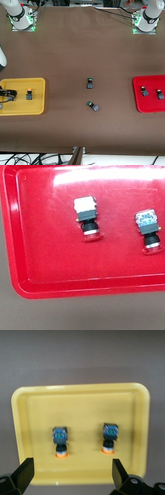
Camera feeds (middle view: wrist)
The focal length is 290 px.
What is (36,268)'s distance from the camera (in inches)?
22.40

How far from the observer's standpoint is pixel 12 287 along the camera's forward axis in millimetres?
584

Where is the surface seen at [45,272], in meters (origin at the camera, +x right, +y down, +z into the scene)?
(-0.071, 0.050, 0.568)

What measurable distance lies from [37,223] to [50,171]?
0.323 feet

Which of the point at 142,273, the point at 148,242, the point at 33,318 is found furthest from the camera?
the point at 33,318

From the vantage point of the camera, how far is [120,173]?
52.7 centimetres

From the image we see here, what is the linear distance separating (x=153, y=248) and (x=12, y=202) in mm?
274

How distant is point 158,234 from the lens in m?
0.530

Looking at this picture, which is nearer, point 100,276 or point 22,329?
point 100,276

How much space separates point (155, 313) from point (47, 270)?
23.1cm

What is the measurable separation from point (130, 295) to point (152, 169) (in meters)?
0.245

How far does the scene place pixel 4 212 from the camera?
0.538m

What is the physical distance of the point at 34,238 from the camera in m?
0.561

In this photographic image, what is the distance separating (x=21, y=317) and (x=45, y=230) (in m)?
0.185

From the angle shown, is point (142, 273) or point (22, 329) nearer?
point (142, 273)

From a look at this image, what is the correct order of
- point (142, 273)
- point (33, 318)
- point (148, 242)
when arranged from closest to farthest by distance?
1. point (148, 242)
2. point (142, 273)
3. point (33, 318)

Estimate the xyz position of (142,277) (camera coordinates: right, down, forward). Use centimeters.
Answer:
(11.6, 5.8, 53.9)

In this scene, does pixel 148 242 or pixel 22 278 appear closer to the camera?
pixel 148 242

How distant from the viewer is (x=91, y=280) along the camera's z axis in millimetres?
555

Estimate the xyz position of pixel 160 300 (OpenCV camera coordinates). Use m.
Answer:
(0.156, 0.105, 0.549)

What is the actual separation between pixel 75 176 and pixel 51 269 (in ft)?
0.605

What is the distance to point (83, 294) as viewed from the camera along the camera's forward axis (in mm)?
532

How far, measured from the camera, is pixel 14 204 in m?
0.549
